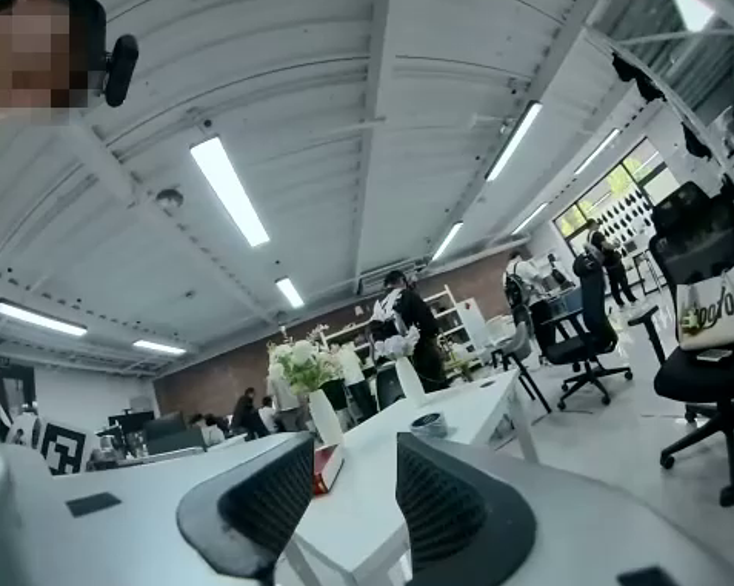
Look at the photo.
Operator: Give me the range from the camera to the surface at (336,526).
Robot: About 25.4 cm
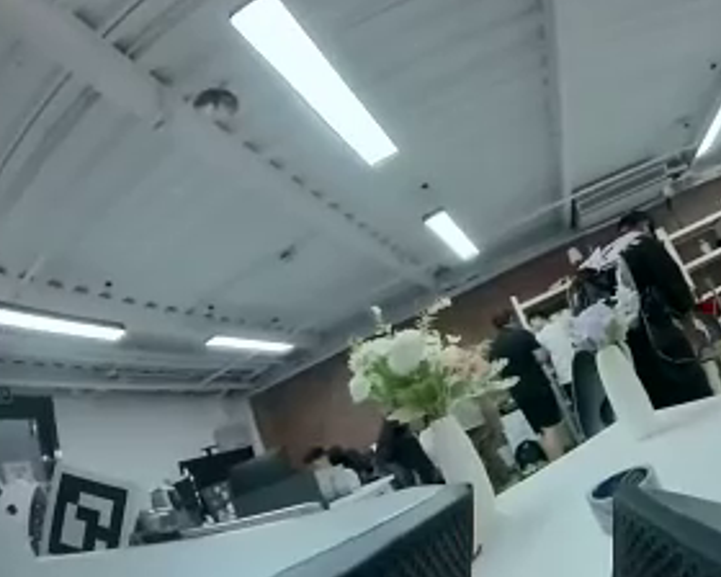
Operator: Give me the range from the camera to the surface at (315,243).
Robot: About 379.9 cm
